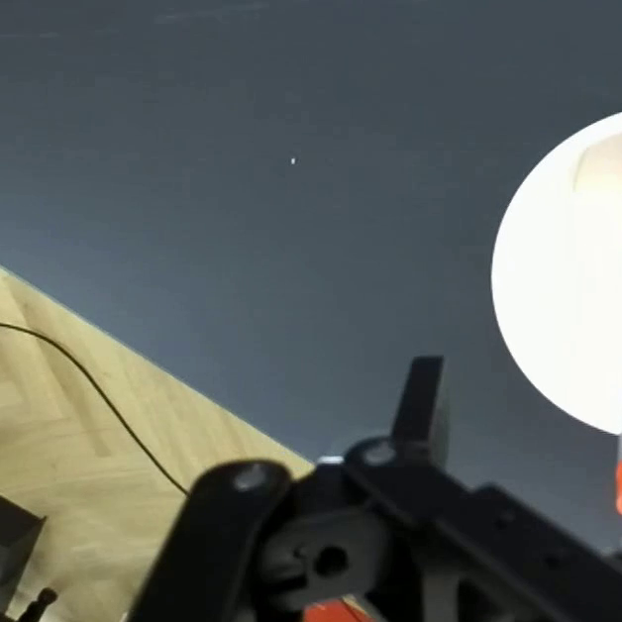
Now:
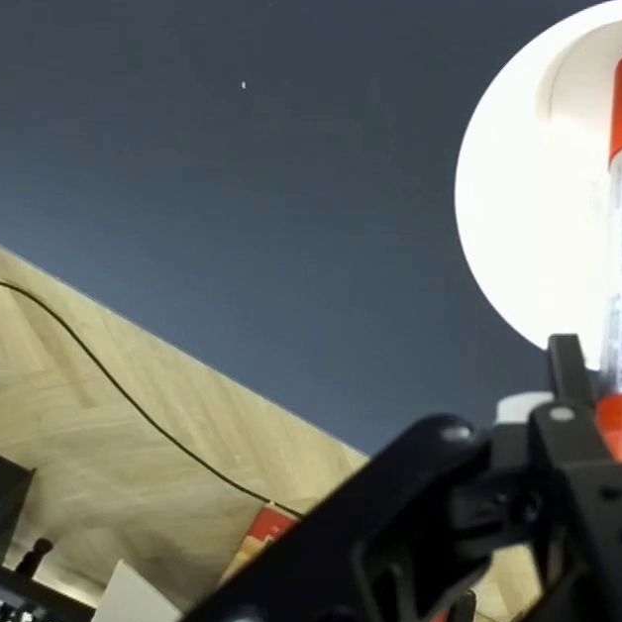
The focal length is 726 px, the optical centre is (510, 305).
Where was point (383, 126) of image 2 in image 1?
[428, 206]
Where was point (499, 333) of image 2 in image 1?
[529, 398]
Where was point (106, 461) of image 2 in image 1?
[116, 510]
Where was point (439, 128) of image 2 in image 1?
[478, 209]
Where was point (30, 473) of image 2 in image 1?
[40, 521]
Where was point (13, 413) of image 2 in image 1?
[29, 460]
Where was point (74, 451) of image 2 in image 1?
[86, 499]
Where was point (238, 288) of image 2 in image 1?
[285, 348]
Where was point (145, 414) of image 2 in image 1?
[158, 464]
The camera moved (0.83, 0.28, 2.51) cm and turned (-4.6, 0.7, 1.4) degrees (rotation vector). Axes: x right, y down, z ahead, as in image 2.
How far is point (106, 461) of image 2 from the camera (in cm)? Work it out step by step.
Same point in image 1: (116, 510)
Lens distortion: small
With the camera's turn undone = (116, 510) rotated by (4.6, -0.7, -1.4) degrees = (117, 459)
Shift in x = 117 - 106 = 11 px
Pixels from centre = 117 - 510 = -393 px
Depth = (focal length · move right - pixels from centre · move ahead) / shift = (726 · 0.83 - (-393) · 2.51) / 11 = (602.58 - (-986.43)) / 11 = 1589.01 / 11 = 144.5 cm
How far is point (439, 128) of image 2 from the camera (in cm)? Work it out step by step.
Same point in image 1: (478, 209)
Lens distortion: small
With the camera's turn undone = (478, 209) rotated by (4.6, -0.7, -1.4) degrees = (466, 150)
Shift in x = 466 - 439 = 27 px
Pixels from centre = 466 - 510 = -44 px
Depth = (focal length · move right - pixels from centre · move ahead) / shift = (726 · 0.83 - (-44) · 2.51) / 27 = (602.58 - (-110.44)) / 27 = 713.02 / 27 = 26.4 cm
